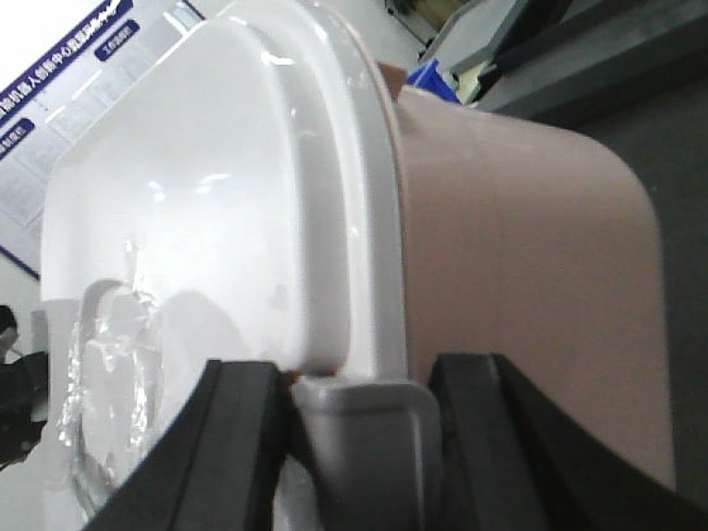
* **the point at (x=166, y=295) camera range:** 171 mm
* **the point at (x=208, y=396) camera range:** 97 mm
* **depth reading for the point at (x=214, y=129):** 151 mm
